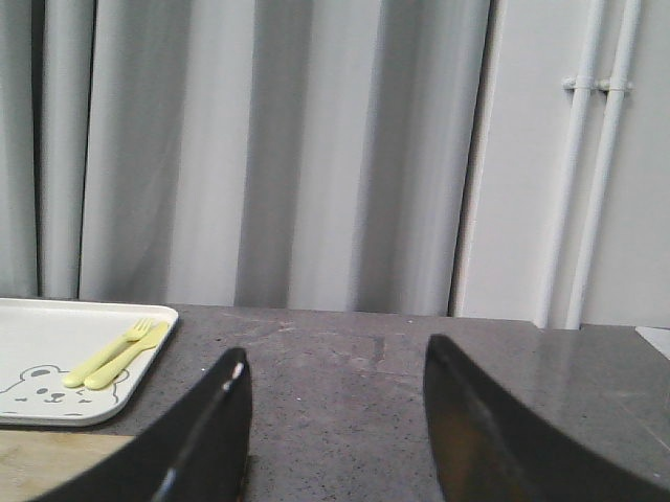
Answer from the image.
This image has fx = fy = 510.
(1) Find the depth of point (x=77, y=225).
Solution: 73.2 centimeters, roughly.
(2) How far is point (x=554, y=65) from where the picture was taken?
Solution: Roughly 71.2 centimeters from the viewpoint.
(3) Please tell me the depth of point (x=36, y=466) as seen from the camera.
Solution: I'd estimate 37.7 centimeters.
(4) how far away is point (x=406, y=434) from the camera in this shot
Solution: Looks like 48.0 centimeters.
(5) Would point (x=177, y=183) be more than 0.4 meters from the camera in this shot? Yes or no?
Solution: yes
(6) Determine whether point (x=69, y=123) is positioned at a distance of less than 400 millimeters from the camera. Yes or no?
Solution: no
